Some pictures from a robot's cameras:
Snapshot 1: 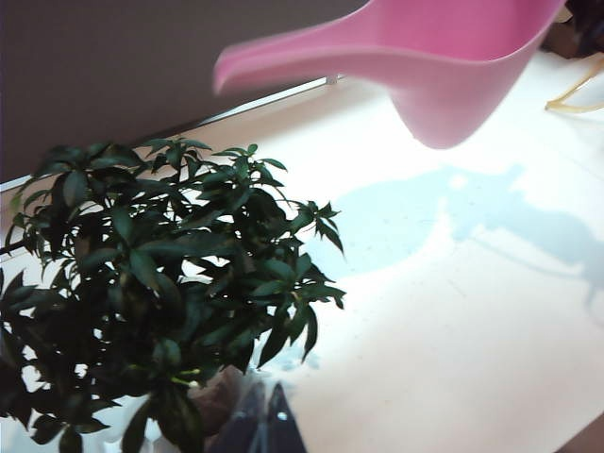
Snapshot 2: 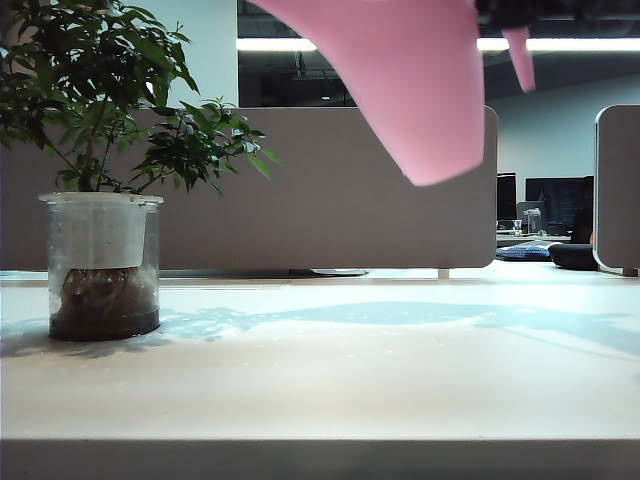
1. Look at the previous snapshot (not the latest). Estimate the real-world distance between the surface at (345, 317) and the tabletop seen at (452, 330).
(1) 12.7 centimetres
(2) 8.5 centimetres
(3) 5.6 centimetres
(1)
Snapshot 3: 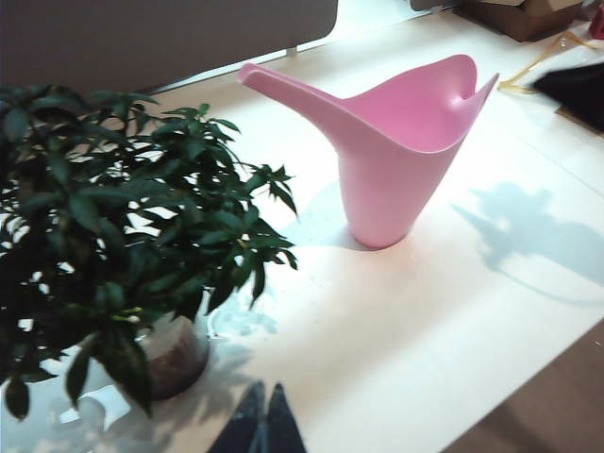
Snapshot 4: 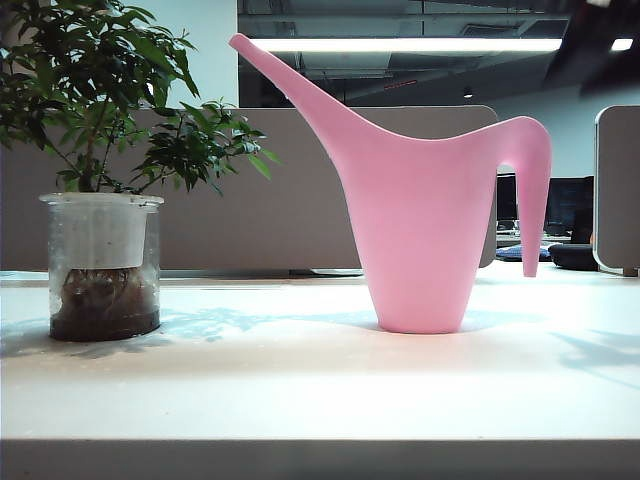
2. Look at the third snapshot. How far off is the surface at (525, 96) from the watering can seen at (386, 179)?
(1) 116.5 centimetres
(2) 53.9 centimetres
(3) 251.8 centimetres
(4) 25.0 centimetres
(2)
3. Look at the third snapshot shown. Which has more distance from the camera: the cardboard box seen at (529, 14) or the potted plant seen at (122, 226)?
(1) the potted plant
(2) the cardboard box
(2)
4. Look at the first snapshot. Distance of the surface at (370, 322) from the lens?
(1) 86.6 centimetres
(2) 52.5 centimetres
(2)
